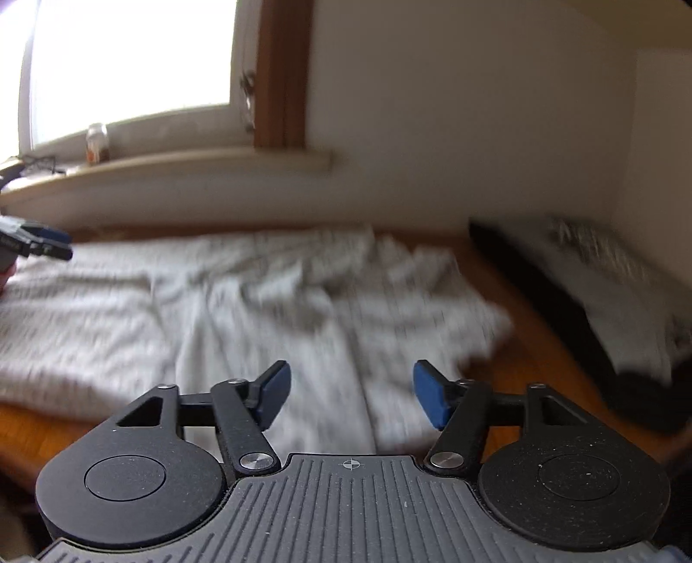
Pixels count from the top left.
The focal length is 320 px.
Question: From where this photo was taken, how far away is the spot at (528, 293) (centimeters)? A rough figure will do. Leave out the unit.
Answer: 33

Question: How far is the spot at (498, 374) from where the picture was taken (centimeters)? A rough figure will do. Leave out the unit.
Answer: 22

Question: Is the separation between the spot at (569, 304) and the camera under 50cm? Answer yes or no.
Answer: yes

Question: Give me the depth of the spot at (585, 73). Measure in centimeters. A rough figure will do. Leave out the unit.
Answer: 35

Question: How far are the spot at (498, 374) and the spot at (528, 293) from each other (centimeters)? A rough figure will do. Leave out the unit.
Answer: 15

